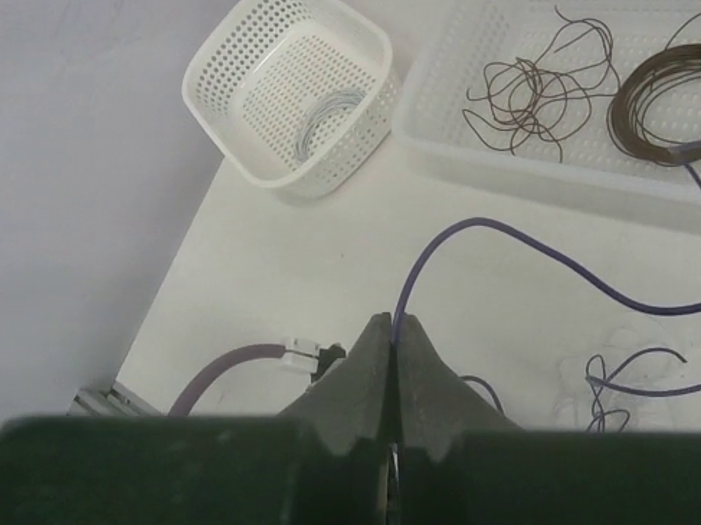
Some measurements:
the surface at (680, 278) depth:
46.6 centimetres
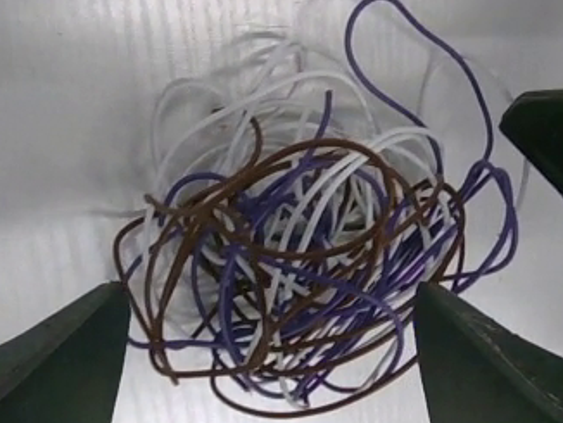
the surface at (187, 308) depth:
21.6 centimetres
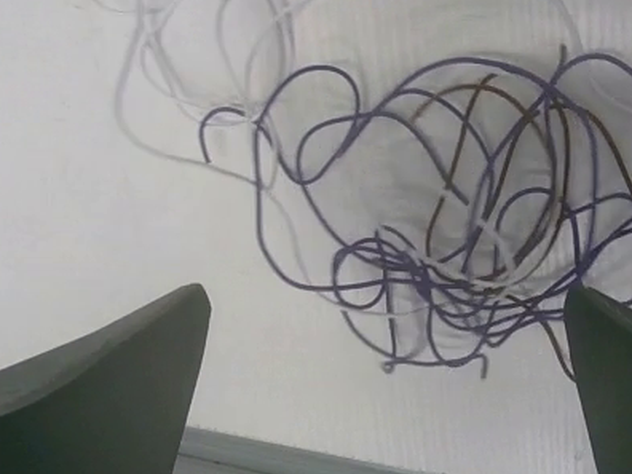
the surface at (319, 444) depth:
31.7 centimetres
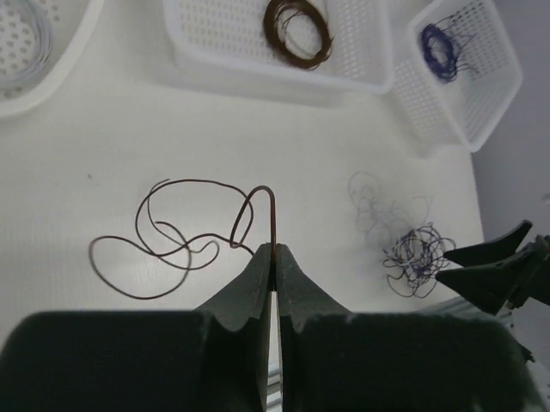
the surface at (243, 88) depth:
49.7 centimetres
